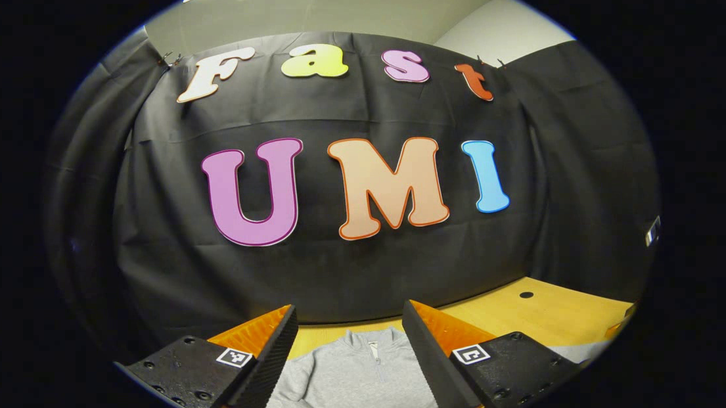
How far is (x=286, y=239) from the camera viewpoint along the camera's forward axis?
52.8 cm

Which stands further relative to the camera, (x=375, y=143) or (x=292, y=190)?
(x=375, y=143)

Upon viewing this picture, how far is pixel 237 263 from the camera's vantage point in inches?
19.52

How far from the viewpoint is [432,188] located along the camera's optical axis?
621mm

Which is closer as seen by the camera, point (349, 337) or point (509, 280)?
point (349, 337)

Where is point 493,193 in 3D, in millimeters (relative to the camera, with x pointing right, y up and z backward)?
(480, 49, -670)

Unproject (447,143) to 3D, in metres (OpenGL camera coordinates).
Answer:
(0.294, 0.238, -0.659)

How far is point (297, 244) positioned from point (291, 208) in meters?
0.111

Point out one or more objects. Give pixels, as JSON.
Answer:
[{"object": "grey zip-neck sweatshirt", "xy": [359, 383]}, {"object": "wooden table", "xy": [539, 314]}]

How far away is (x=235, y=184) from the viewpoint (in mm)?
498

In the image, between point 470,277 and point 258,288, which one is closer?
point 258,288

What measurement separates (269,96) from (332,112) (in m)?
0.216

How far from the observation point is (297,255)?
53.6 cm

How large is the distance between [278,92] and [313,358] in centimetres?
85.1

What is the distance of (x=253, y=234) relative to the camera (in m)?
0.507

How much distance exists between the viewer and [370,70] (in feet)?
2.052

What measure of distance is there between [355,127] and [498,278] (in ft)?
2.686

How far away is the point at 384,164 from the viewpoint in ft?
1.948
